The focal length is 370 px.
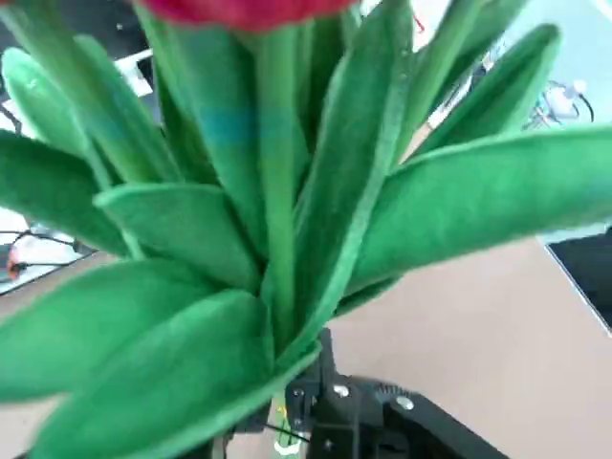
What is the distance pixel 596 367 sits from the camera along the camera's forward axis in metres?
0.622

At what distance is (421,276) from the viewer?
650 mm

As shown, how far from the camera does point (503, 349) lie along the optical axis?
618mm

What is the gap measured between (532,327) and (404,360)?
0.779 feet

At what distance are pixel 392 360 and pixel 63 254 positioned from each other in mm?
560

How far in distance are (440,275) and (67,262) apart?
62.5 cm

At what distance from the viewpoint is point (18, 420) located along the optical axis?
0.520 m

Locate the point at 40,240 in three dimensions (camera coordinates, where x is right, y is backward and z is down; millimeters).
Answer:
(-439, -600, 11)

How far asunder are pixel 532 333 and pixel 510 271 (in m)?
0.111

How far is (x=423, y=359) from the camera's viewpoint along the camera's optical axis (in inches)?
23.68

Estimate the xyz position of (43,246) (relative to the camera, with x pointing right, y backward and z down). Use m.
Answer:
(-0.432, -0.597, 0.021)

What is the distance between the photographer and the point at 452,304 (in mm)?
636

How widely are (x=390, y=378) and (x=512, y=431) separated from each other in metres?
0.207

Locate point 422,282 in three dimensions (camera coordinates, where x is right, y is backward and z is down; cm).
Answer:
(19.8, -64.5, 8.6)

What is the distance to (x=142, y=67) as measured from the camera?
2.380 ft

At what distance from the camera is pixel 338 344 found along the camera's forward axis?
0.597 m

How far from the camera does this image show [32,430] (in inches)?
20.39
